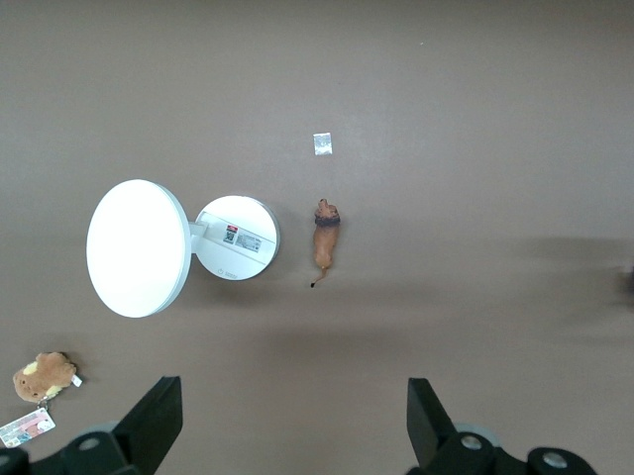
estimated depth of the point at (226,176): 21.7 inches
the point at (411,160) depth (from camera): 21.2 inches
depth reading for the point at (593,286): 21.6 inches
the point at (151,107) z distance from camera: 21.4 inches
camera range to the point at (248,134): 21.4 inches
